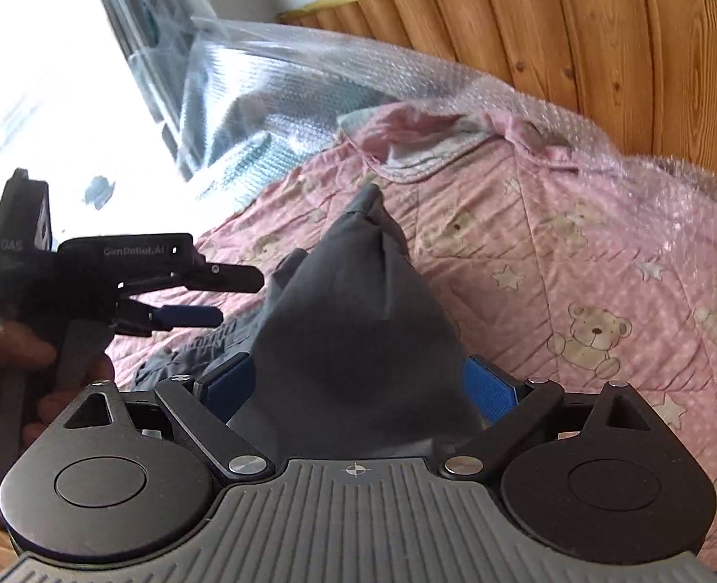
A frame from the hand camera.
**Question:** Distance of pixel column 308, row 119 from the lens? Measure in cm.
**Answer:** Approximately 63.5 centimetres

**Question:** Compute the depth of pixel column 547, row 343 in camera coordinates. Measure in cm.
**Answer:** Approximately 24.4 centimetres

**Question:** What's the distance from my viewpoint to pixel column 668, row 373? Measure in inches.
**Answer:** Approximately 7.2 inches

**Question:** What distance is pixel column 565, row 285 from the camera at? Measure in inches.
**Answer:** Approximately 10.3 inches

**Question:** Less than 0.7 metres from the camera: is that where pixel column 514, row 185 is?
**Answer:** Yes

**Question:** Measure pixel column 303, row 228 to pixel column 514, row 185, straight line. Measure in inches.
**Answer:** Approximately 10.3 inches

